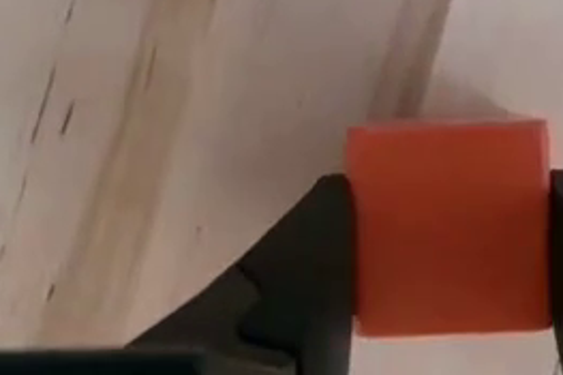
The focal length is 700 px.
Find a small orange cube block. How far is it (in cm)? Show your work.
Position in the image: (446, 178)
Edges: (446, 122), (450, 334)
Size in pixels = √((450 - 446)² + (334 - 122)²) = 212 px
Real size ≈ 2.9 cm
Distance from the camera = focal length · real size / size in pixels = 700 · 2.9 / 212 = 9.6 cm
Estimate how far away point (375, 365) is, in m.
0.129
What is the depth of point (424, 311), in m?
0.097
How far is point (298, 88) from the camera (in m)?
0.130
